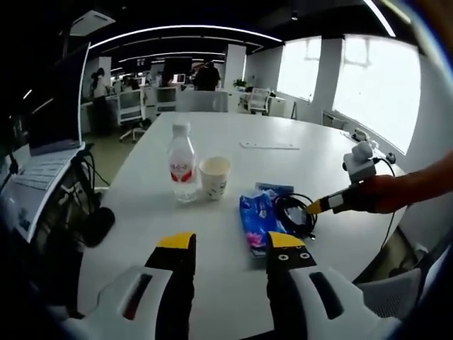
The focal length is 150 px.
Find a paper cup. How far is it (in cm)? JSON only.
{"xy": [214, 176], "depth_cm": 28.9}
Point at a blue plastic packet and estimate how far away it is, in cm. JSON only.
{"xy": [256, 220], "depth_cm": 27.7}
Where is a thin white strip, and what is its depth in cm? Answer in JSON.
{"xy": [267, 146], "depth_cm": 62.2}
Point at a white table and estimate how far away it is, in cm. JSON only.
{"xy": [233, 134], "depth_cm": 69.7}
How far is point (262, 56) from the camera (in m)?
4.635
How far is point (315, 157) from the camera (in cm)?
60.0
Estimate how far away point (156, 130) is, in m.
0.663
